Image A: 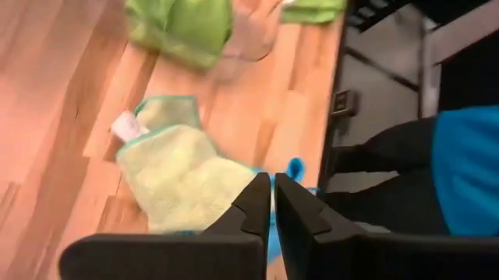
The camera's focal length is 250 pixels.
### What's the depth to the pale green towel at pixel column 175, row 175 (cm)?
The camera is 30.4 cm from the pale green towel at pixel column 175, row 175.

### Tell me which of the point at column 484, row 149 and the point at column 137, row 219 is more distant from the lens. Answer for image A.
The point at column 484, row 149 is the more distant one.

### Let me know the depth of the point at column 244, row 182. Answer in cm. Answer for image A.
The camera is 32.2 cm from the point at column 244, row 182.

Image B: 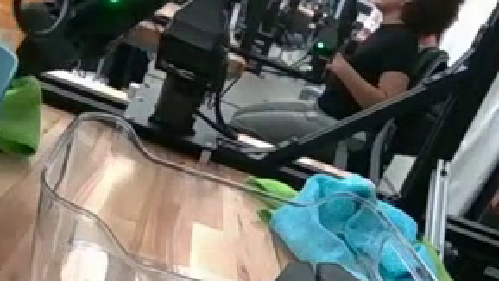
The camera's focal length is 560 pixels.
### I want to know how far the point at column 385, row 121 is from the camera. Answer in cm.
The depth is 76.6 cm.

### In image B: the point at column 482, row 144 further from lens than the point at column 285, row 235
yes

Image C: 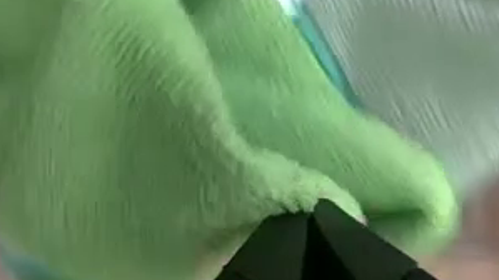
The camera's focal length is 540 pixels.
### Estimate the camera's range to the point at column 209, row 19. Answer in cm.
The camera is 14.8 cm from the point at column 209, row 19.

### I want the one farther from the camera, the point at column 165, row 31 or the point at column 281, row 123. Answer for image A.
The point at column 281, row 123, I'd say.

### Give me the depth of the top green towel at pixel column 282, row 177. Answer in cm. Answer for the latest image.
I'd say 10.5 cm.

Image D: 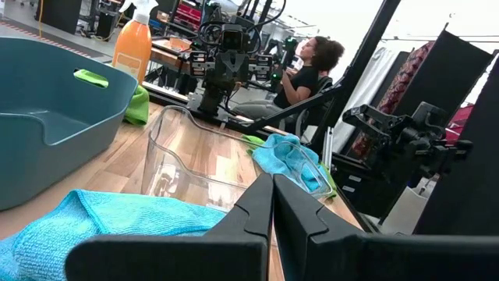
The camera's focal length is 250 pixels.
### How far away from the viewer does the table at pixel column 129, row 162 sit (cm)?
Its depth is about 42.1 cm.

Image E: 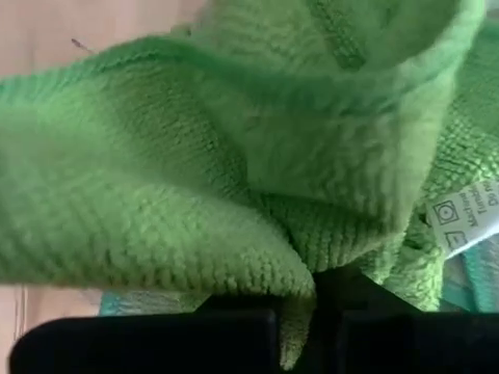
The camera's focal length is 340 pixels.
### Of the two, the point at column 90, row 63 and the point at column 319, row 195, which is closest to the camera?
The point at column 319, row 195, I think.

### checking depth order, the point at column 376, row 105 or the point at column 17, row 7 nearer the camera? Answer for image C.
Going with the point at column 17, row 7.

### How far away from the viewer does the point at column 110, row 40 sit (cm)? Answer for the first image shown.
Maybe 35.6 cm.

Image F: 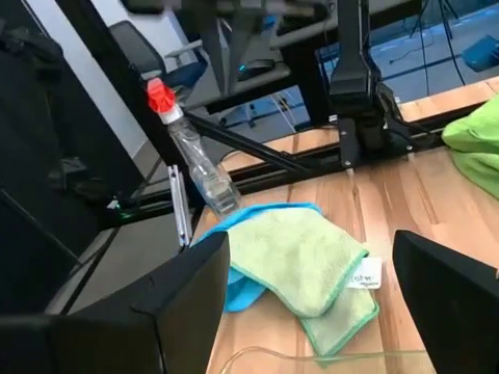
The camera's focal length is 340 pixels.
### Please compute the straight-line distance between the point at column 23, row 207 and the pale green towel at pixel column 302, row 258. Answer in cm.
They're about 224.2 cm apart.

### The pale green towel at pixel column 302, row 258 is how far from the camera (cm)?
Close to 41.4 cm.

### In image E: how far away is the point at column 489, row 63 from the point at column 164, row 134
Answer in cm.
It's about 12.2 cm.

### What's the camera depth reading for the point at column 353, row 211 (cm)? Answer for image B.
Depth: 62.3 cm.

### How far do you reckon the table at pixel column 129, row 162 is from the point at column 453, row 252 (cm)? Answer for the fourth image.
Estimated: 45.1 cm.

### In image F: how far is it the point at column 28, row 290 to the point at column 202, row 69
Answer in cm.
My estimate is 222.0 cm.

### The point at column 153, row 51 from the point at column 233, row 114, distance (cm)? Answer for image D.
My estimate is 110.5 cm.

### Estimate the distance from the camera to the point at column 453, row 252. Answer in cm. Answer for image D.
Roughly 3.5 cm.

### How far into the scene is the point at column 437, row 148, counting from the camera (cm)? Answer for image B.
Roughly 78.4 cm.

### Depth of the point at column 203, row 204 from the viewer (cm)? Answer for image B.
That's 61.7 cm.

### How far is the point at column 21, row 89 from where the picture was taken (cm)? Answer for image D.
It's about 40.4 cm away.

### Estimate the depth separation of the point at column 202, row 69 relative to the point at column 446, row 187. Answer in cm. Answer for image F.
Around 274.6 cm deeper.

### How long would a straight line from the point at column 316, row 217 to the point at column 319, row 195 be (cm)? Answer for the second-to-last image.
Straight line: 0.6 cm.

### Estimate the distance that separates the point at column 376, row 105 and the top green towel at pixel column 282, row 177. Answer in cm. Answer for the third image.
Straight line: 7.3 cm.

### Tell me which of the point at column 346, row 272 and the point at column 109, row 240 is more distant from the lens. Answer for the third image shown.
The point at column 109, row 240 is more distant.

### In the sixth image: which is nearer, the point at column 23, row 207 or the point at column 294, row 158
Going with the point at column 294, row 158.

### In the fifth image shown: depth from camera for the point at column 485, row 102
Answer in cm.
Its depth is about 11.9 cm.

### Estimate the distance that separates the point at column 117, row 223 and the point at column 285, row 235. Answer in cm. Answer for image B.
roughly 18.1 cm

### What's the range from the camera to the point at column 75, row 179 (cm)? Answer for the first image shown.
31.4 cm, roughly.

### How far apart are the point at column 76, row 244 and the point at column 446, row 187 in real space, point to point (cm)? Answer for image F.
~249.6 cm

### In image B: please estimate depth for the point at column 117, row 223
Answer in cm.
Its depth is about 51.1 cm.

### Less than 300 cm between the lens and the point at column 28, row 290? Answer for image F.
yes

